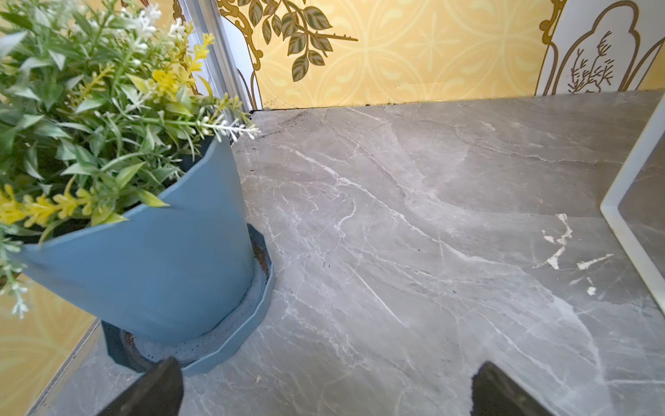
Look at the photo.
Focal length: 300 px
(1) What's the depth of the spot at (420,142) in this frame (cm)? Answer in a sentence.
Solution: The spot at (420,142) appears at a camera distance of 37.8 cm.
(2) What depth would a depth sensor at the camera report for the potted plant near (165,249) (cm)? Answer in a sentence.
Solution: The potted plant near (165,249) lies at roughly 15.3 cm from the camera.
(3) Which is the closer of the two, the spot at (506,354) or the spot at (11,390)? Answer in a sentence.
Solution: Comparing how far the spot at (506,354) and the spot at (11,390) are from the camera, the nearer is the spot at (506,354).
